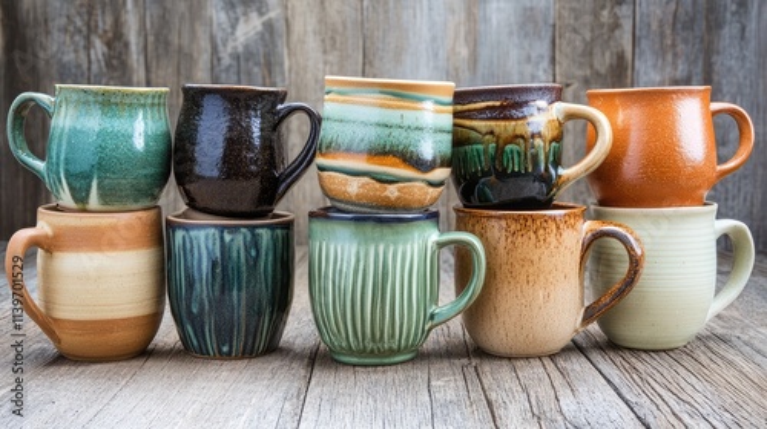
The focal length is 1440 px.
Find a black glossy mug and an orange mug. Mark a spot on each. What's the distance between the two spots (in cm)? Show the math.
Black glossy mug: pixel (237, 149), depth: about 95.3 cm
Orange mug: pixel (663, 146), depth: about 98.6 cm
Difference across the image: about 28.9 cm
Depth difference = 98.6 - 95.3 = 3.3 cm
Straight-line distance = sqrt(difference across the image^2 + depth difference^2) = sqrt(28.9^2 + 3.3^2) = 29.1 cm
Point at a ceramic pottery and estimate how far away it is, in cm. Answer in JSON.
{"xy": [537, 276], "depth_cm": 95.7}
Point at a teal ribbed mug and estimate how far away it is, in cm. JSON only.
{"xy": [382, 282], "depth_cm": 93.3}
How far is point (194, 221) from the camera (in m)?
0.95
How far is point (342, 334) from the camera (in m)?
0.95
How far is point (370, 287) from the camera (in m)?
0.93
